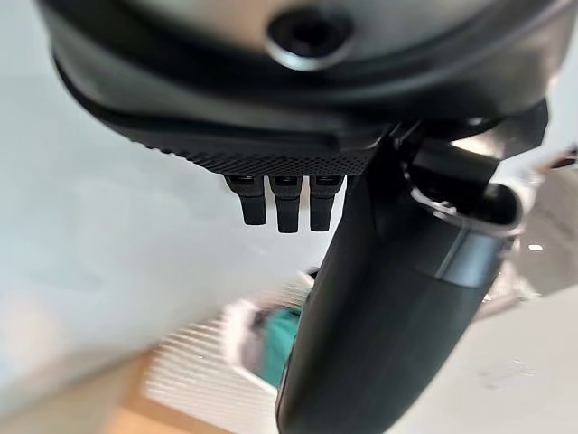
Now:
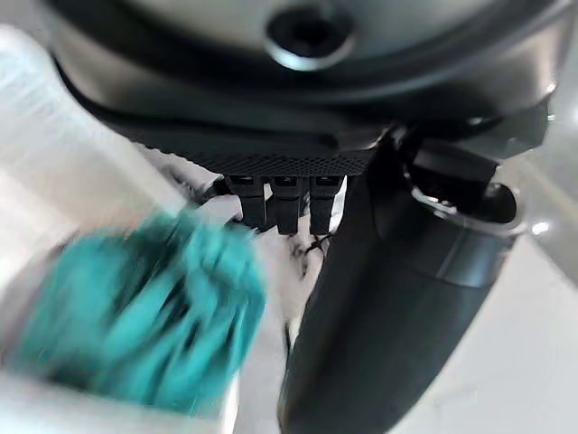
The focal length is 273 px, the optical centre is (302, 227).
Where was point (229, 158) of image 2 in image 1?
on the gripper
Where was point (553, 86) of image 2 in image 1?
on the gripper
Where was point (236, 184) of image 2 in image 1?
on the gripper
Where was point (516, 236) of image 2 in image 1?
on the gripper
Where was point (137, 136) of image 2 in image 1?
on the gripper
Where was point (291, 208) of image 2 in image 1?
on the gripper
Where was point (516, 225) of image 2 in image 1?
on the gripper
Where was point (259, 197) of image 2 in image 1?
on the gripper
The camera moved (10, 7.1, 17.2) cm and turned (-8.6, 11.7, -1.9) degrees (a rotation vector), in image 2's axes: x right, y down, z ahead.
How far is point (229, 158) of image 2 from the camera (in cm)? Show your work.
In image 1: it moves with the camera, so can't triangulate
Estimated depth ≈ 8.3 cm
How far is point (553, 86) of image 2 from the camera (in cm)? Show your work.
In image 1: it moves with the camera, so can't triangulate
Estimated depth ≈ 4.8 cm
